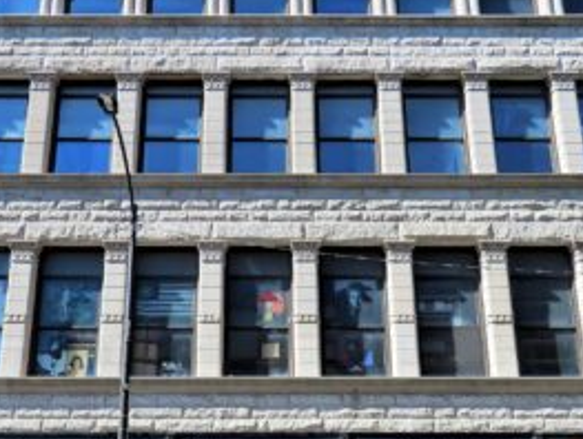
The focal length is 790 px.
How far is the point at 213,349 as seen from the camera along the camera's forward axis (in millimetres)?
16388

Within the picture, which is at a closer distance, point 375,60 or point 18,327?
point 18,327

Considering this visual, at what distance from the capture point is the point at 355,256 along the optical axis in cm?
1758

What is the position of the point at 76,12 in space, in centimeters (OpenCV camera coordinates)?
(-539, -512, 2028)

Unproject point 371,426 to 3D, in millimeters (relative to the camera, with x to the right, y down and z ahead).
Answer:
(1625, 4229, 15800)

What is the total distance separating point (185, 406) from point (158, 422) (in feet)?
2.04

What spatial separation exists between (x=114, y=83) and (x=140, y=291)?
533 centimetres

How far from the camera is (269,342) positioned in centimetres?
1680

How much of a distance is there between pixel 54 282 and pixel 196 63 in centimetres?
626

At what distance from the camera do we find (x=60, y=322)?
1686 centimetres

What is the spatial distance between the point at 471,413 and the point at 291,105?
8.17m

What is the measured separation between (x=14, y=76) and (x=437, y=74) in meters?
10.1

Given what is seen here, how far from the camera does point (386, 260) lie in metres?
17.5

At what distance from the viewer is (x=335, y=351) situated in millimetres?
16768

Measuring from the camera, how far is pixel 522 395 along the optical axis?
53.1 ft

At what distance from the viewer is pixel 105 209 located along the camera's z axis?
57.9ft

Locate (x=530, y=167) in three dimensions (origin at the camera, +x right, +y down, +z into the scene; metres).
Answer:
(5.55, -1.16, 18.85)

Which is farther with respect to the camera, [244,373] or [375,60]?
[375,60]

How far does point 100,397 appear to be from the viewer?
1582 centimetres

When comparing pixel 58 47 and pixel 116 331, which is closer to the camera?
pixel 116 331

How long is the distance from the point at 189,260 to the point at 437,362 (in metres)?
5.86
